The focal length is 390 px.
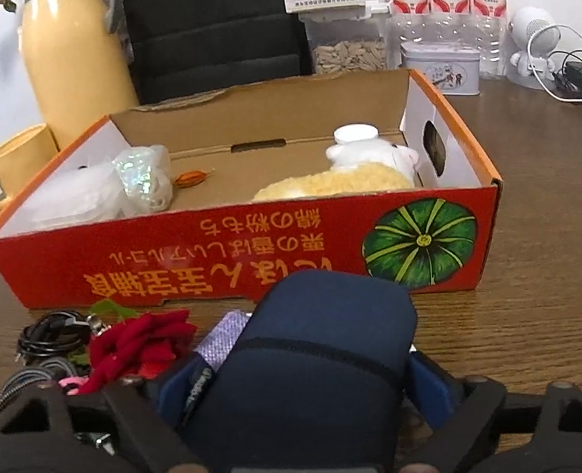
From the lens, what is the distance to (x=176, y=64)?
1.753ft

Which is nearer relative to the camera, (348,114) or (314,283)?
(314,283)

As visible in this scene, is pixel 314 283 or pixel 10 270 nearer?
pixel 314 283

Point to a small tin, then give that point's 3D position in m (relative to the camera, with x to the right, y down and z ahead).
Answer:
(440,67), at (0.192, -0.226, 0.457)

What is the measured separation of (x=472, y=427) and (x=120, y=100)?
1.746 ft

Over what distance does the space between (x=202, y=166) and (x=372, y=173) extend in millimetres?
226

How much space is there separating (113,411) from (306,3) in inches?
18.65

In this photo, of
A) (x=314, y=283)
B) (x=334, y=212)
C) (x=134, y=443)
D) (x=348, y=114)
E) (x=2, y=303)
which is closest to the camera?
(x=134, y=443)

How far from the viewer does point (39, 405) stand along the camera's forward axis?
0.07 metres

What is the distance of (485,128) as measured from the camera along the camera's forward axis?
0.38m

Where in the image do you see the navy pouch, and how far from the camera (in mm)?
[321, 360], 112 mm

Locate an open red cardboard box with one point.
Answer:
(252,255)

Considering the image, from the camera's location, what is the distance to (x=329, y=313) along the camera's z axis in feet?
0.44

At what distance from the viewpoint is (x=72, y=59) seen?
15.87 inches

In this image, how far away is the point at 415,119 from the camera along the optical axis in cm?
32.6

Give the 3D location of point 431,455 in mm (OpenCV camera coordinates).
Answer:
(25, 38, 58)

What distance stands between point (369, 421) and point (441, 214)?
11.1 centimetres

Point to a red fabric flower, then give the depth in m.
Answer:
(141, 339), 0.143 m

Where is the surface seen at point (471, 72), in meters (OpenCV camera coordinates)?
(0.237, -0.224, 0.455)

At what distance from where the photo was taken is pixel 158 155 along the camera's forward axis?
311 millimetres

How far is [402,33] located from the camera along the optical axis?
1.686ft
